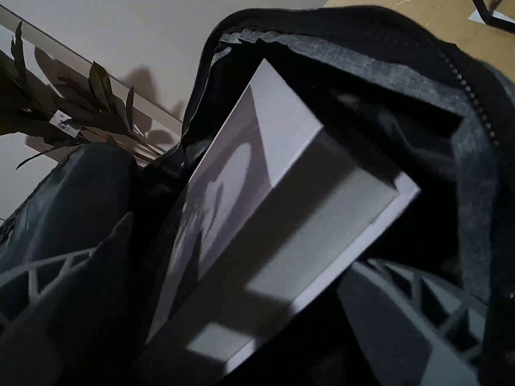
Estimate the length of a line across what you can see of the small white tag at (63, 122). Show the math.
Real span ≈ 12.7 cm
Edge pixels: (53, 115), (78, 132)
Span in the image = √((78 − 53)² + (132 − 115)²) = 30 px
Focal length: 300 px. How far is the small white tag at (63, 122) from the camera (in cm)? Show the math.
Depth = focal length × real span ÷ span in the image = 300 × 12.7 ÷ 30 = 127.0 cm
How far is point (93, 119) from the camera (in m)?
1.33
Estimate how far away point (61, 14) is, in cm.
133.7
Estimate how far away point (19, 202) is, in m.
1.84
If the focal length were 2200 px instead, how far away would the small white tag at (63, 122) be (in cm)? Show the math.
Depth = focal length × real span ÷ span in the image = 2200 × 12.7 ÷ 30 = 931.3 cm
